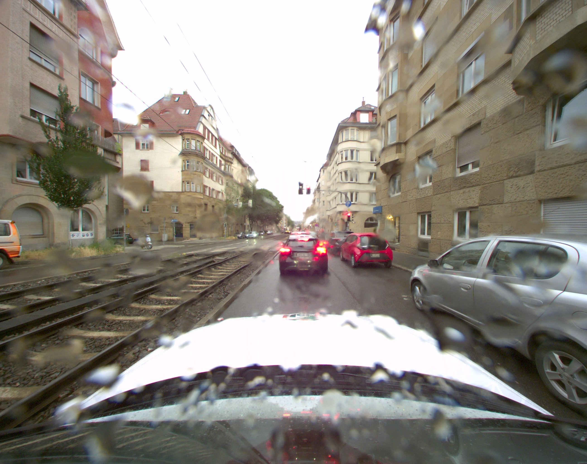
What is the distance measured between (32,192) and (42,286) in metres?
12.5

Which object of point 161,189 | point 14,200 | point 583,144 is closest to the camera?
point 583,144

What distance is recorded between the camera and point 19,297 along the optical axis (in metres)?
5.35

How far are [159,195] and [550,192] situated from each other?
133ft

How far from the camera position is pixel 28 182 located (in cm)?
1311

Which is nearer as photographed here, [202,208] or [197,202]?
[197,202]

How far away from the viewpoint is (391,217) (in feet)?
56.2

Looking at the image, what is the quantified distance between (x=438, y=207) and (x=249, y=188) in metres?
52.1

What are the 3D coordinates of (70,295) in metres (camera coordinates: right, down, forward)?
(-5.36, 1.51, 5.18)

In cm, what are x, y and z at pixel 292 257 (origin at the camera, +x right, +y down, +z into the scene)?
(-17, 94, 773)

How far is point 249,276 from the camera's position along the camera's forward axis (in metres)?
7.41

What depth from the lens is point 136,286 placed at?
5.97 metres

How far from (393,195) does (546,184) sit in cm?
1039

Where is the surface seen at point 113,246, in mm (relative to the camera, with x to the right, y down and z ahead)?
(-12161, 1015, 14534)

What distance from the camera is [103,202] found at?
1816cm

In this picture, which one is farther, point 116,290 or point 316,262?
point 316,262

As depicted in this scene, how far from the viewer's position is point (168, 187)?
34.5 m

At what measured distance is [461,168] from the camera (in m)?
9.82

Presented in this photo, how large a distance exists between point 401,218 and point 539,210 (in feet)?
27.2

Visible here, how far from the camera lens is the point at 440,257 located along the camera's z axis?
149 inches

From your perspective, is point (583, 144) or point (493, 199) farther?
point (493, 199)

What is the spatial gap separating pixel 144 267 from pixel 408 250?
1422cm

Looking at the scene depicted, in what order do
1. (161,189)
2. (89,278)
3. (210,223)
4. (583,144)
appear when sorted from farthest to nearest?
1. (210,223)
2. (161,189)
3. (89,278)
4. (583,144)
